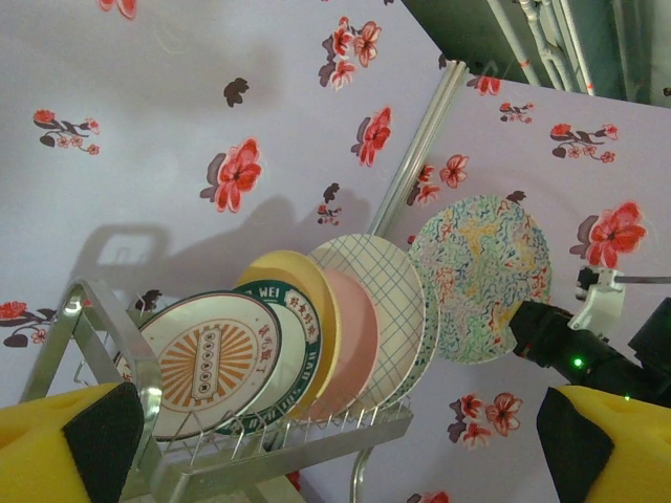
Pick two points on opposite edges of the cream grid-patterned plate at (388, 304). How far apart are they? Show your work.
Actual span ≈ 22.4 cm
Edges: (358, 234), (395, 392)
Span in pixels = sqrt((395 - 358)^2 + (392 - 234)^2) = 162 px
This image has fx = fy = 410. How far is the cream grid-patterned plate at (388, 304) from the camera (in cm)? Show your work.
Depth = focal length * actual span / span in pixels = 410 * 22.4 / 162 = 56.7 cm
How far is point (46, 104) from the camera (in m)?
0.433
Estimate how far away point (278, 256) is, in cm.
51.4
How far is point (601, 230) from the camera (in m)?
0.660
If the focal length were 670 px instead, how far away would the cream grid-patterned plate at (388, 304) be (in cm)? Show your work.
Depth = focal length * actual span / span in pixels = 670 * 22.4 / 162 = 92.6 cm
